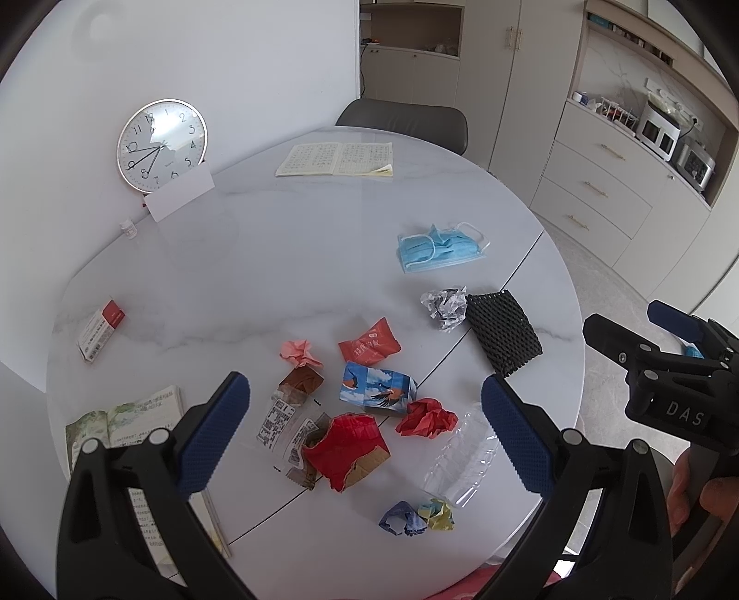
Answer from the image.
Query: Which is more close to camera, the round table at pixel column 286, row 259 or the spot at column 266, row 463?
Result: The spot at column 266, row 463 is closer.
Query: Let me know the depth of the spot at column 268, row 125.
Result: It's 729 mm away.
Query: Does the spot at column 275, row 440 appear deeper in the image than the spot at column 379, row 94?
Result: no
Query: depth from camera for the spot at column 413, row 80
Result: It's about 1736 mm away.
